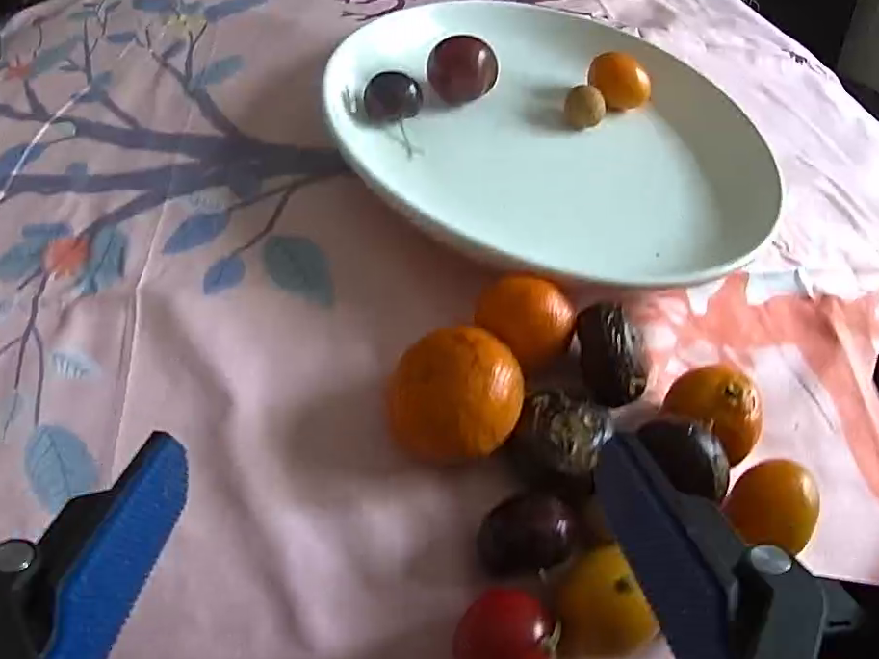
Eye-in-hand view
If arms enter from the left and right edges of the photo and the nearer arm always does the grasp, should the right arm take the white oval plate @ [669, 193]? yes
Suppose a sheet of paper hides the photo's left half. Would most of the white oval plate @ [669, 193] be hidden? no
